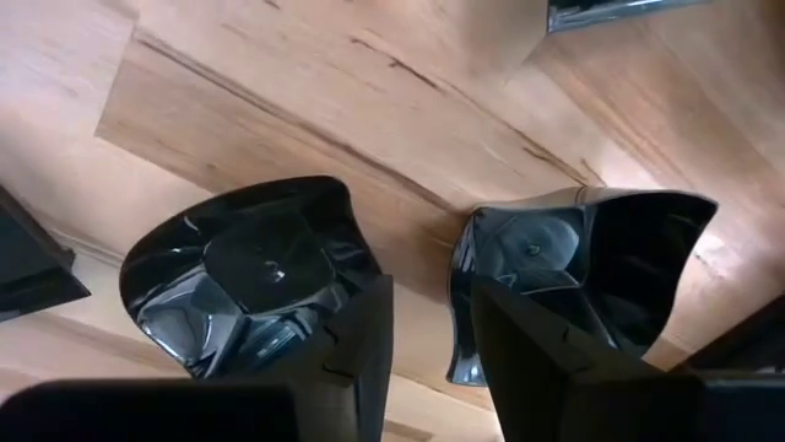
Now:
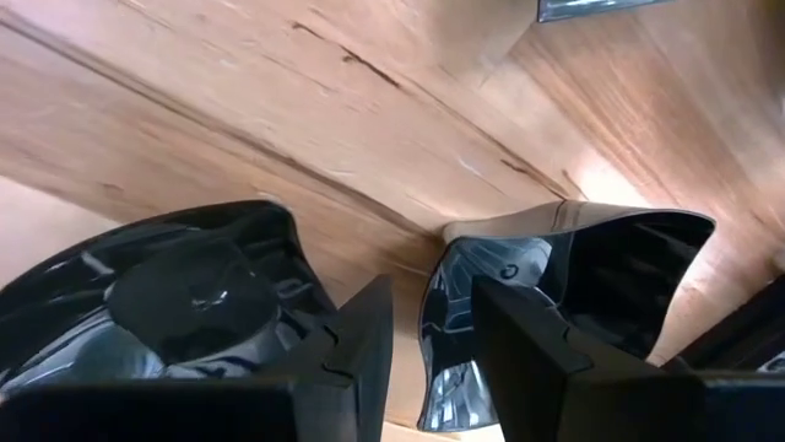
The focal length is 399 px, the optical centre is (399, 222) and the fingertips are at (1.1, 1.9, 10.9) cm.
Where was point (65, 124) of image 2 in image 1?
[185, 119]
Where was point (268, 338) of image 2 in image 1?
[325, 294]
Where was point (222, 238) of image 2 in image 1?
[291, 208]
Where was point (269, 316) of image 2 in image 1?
[326, 277]
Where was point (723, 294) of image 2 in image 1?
[754, 285]
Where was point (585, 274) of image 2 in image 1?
[606, 255]
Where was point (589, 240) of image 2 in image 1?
[604, 220]
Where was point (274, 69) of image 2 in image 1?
[336, 74]
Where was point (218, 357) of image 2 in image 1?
[289, 308]
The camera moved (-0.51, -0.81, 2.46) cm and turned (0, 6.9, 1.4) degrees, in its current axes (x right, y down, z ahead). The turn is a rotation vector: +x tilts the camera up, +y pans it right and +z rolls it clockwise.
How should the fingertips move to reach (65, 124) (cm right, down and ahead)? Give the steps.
In image 1: (185, 119)
Lens distortion: small
Without the rotation = (185, 119) rotated by (0, -6.9, -1.4) degrees = (116, 117)
Disparity in x = 116 - 65 = 51 px
Pixels from centre = 116 - 399 = -283 px
Depth = (focal length · move right - pixels from centre · move ahead) / disparity = (399 · (-0.51) - (-283) · 2.46) / 51 = (-203.49 - (-696.18)) / 51 = 492.69 / 51 = 9.7 cm
Right of the camera = (x - centre x) · depth / focal length = (65 - 399) · 9.7 / 399 = -8.1 cm
Down from the camera = (y - centre y) · depth / focal length = (124 - 222) · 9.7 / 399 = -2.4 cm
Offset = (right, down, depth) - fingertips = (-8.1, -2.4, 9.7) - (1.1, 1.9, 10.9) = (-9.2, -4.3, -1.2) cm
Would the fingertips close on that exact spot? no
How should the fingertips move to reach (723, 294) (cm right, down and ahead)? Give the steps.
In image 1: (754, 285)
Lens distortion: small
Without the rotation = (754, 285) rotated by (0, -6.9, -1.4) degrees = (677, 272)
Disparity in x = 677 - 723 = -46 px
Pixels from centre = 677 - 399 = 278 px
Depth = (focal length · move right - pixels from centre · move ahead) / disparity = (399 · (-0.51) - 278 · 2.46) / (-46) = (-203.49 - 683.88) / (-46) = -887.37 / (-46) = 19.3 cm
Right of the camera ≈ 15.9 cm
Down from the camera ≈ 3.5 cm
Offset = (right, down, depth) - fingertips = (15.9, 3.5, 19.3) - (1.1, 1.9, 10.9) = (14.8, 1.6, 8.4) cm
Would the fingertips close on that exact spot? no
